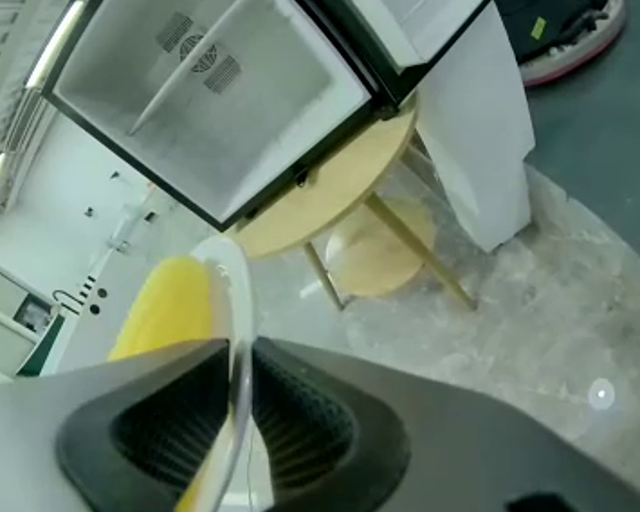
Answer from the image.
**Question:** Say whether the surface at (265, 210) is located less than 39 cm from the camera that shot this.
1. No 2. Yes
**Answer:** 1

